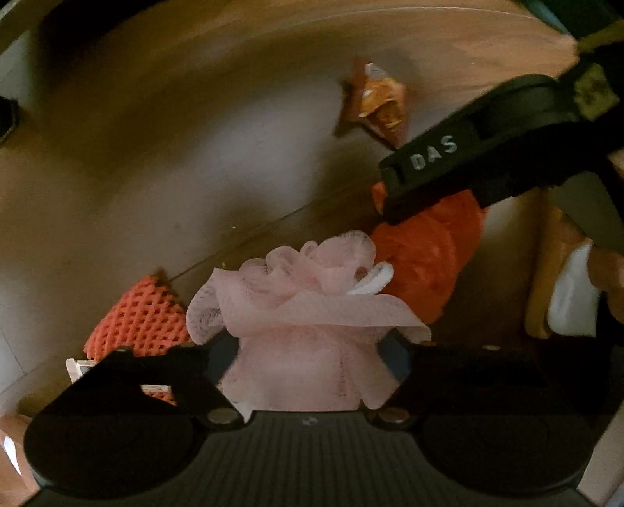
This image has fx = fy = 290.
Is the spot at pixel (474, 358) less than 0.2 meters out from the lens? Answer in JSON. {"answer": true}
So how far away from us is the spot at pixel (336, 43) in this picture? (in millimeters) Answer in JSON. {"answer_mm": 197}
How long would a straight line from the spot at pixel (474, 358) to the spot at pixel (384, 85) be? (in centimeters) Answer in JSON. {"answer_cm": 18.5}
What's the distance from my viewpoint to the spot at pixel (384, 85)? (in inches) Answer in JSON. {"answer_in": 7.0}
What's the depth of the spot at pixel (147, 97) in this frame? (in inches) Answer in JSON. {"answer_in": 6.8}
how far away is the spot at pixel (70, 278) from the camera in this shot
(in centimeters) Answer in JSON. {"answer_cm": 17.6}
